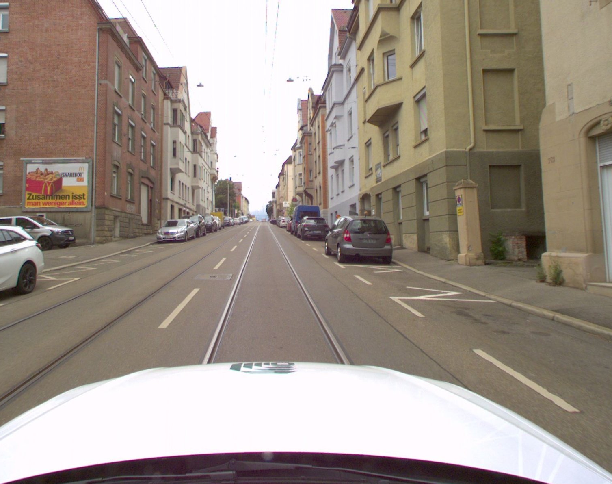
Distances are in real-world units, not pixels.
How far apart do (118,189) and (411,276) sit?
19.4 meters

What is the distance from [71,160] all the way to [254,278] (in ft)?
56.2

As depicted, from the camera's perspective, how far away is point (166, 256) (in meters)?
14.6

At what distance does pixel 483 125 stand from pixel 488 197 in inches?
92.3

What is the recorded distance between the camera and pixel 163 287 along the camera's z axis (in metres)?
8.16

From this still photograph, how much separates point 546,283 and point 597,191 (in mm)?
1998

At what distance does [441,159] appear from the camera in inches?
539

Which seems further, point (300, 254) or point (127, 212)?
point (127, 212)

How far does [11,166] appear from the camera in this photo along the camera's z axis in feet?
66.5

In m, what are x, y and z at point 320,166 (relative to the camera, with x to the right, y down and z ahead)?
(1.24, -7.99, 41.78)

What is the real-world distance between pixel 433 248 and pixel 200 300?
990 cm

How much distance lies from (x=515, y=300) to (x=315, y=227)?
18.0m

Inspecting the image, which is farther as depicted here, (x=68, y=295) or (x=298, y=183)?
(x=298, y=183)

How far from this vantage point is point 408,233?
55.7 feet

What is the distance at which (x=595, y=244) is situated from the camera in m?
8.10

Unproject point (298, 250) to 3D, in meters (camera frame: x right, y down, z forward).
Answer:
(-0.47, 0.34, 17.62)

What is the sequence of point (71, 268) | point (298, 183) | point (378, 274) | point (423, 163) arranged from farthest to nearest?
point (298, 183) > point (423, 163) > point (71, 268) > point (378, 274)

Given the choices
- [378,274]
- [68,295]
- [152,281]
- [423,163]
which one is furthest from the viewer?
[423,163]

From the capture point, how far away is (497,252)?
1352 cm

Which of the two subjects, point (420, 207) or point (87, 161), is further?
point (87, 161)

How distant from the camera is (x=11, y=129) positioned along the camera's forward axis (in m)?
20.3

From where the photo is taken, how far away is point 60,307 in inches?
247

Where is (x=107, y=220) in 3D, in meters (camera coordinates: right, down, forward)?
(-11.35, -1.17, 21.02)
